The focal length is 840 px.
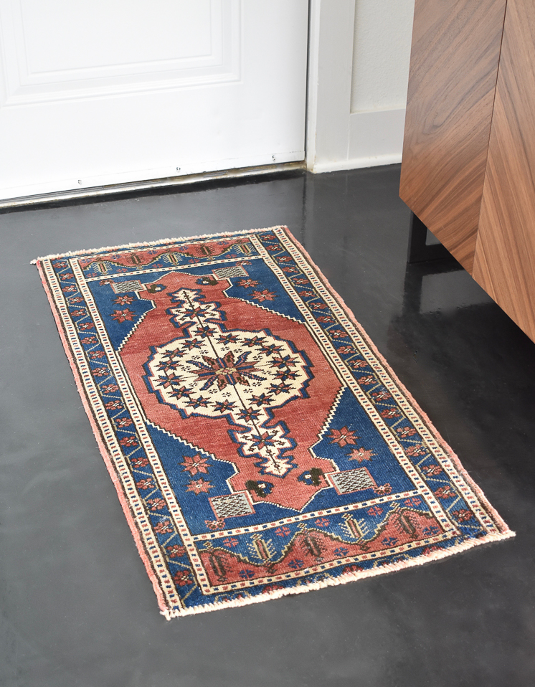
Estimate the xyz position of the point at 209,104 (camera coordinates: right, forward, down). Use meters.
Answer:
(-0.19, 2.74, -0.78)

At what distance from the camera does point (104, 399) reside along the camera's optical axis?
1.93 meters

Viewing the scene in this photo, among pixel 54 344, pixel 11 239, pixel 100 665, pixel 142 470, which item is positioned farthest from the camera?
pixel 11 239

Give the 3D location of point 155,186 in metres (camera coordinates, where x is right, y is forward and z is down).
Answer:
(-0.38, 2.82, -0.53)

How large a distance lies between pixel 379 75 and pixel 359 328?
1100mm

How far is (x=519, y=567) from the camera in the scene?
155 centimetres

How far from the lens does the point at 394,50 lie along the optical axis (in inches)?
111

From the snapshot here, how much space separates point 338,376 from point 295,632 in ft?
2.39

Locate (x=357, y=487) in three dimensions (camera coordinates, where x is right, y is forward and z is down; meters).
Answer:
(0.18, 1.70, 0.29)

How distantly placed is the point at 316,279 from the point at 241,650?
47.6 inches

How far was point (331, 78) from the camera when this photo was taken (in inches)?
109

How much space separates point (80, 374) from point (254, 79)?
1.27 metres

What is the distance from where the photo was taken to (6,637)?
4.65 ft

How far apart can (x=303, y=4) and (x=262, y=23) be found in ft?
0.50

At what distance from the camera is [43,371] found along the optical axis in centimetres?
202

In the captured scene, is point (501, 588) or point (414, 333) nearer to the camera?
point (501, 588)

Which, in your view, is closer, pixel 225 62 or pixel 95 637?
pixel 95 637

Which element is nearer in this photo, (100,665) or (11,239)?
(100,665)

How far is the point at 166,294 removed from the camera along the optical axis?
2305mm

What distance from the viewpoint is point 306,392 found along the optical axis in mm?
1963

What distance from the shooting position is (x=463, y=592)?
59.3 inches

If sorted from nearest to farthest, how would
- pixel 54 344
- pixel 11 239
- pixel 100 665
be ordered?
pixel 100 665 → pixel 54 344 → pixel 11 239

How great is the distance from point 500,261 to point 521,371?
325 millimetres
